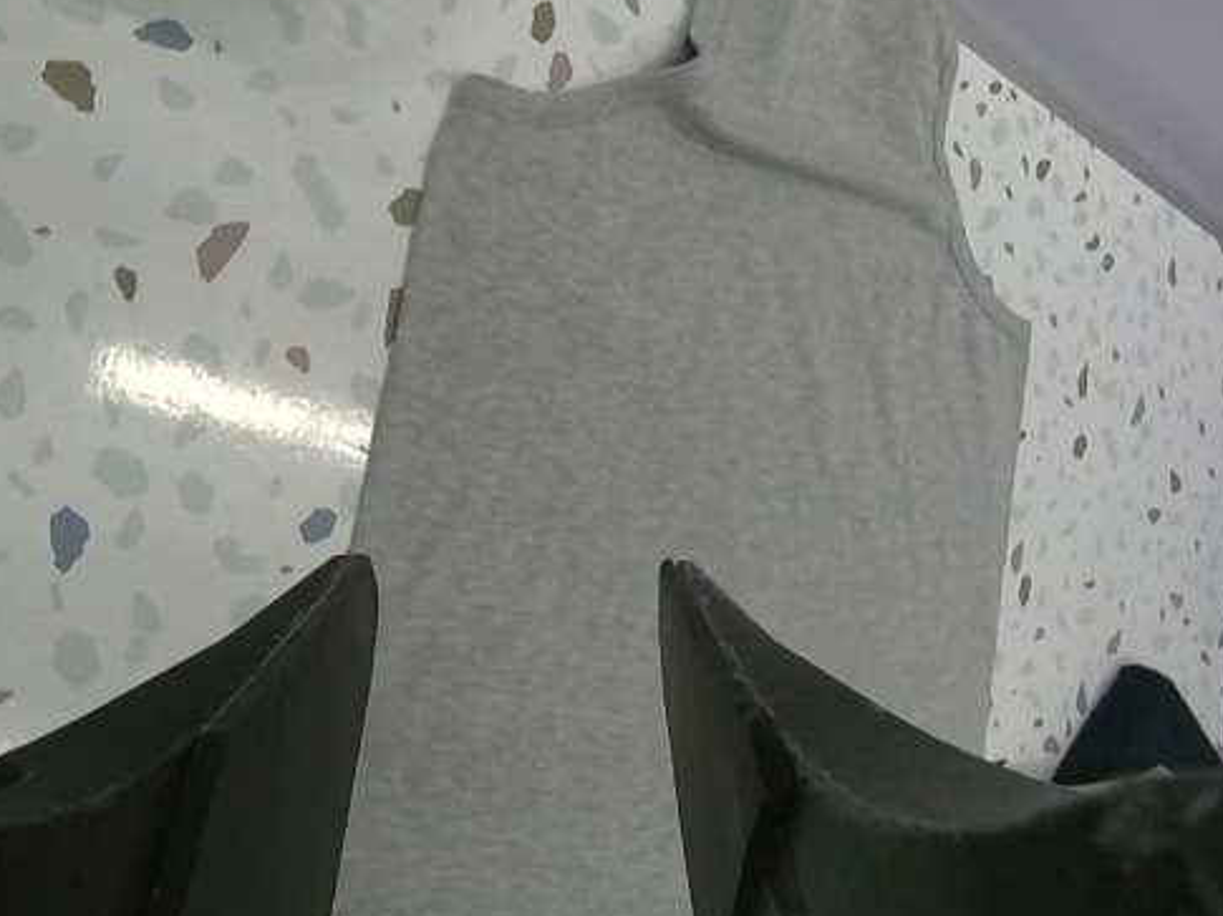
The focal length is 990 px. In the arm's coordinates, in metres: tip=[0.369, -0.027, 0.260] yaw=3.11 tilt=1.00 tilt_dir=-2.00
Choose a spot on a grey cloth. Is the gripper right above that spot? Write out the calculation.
Grey cloth: pixel (707, 329)
Going straight down, the gripper lands at: (187, 505)
Gap right in the picture ≈ 0.246 m
Gap up in the picture ≈ 0.082 m
Picture right, in the arm's axes = (cos(yaw), sin(yaw)) = (cos(3.11), sin(3.11)) = (-1.000, 0.032)
Picture up, in the arm's axes = (-sin(yaw), cos(yaw)) = (-0.032, -1.000)
Move = gap right · picture right + gap up · picture up = 0.246 · (-1.000, 0.032) + 0.082 · (-0.032, -1.000) = (-0.249, -0.074) m
Goal = tip + move = (0.369, -0.027) + (-0.249, -0.074) = (0.120, -0.101) m
Length of the move = √((-0.249)² + (-0.074)²) = 0.260 m
Lined up (within 0.02 m)? 0.260 ≥ 0.02, so no
